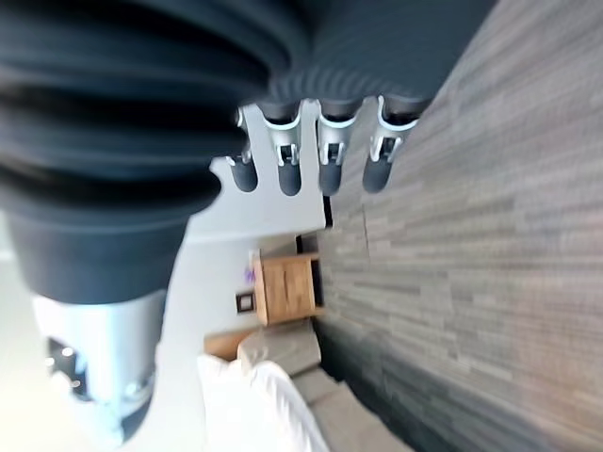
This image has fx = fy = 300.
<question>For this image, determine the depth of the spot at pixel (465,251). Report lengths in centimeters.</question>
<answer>Roughly 79.6 cm.</answer>
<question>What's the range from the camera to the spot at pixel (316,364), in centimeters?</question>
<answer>Roughly 124.3 cm.</answer>
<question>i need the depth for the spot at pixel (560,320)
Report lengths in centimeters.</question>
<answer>Roughly 60.0 cm.</answer>
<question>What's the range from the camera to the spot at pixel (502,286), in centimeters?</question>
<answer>Roughly 71.0 cm.</answer>
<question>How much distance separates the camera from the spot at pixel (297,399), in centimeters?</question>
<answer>Roughly 97.8 cm.</answer>
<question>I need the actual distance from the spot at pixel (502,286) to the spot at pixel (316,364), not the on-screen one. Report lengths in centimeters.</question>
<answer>Roughly 78.1 cm.</answer>
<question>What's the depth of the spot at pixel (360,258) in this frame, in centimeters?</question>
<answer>Roughly 128.4 cm.</answer>
